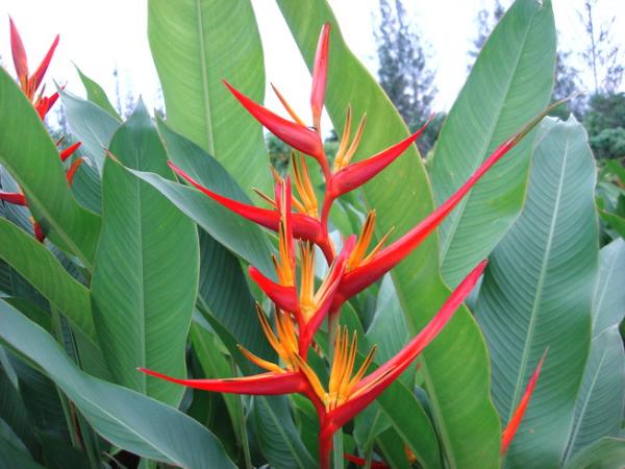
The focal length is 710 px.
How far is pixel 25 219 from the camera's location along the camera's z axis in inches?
40.0

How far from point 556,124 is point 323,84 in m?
0.48

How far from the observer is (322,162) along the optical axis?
59 cm

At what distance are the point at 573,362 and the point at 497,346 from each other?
0.10 m

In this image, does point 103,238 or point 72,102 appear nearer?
point 103,238

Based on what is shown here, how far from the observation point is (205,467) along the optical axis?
26.4 inches

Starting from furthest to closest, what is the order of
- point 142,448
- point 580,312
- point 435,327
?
point 580,312, point 142,448, point 435,327

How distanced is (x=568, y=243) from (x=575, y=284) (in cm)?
6

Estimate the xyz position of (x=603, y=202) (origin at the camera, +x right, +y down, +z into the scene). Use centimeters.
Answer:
(77, -8, 187)

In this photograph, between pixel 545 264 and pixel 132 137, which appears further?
pixel 545 264

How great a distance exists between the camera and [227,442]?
3.16 ft

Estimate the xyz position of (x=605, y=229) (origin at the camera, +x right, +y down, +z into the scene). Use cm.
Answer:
(75, -1, 181)

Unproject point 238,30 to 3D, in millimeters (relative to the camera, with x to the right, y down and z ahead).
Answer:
(-93, -254, 883)

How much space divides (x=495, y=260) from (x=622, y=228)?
1.55 ft

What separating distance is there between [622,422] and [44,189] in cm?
80

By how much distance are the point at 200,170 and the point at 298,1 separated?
20 cm

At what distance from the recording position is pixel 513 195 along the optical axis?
0.76 meters

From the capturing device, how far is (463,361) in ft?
2.23

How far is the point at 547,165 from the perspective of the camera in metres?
0.92

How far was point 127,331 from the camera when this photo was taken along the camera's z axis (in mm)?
721

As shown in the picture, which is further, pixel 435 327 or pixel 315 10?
pixel 315 10

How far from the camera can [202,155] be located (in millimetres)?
765

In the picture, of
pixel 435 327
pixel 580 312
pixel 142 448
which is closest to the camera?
pixel 435 327
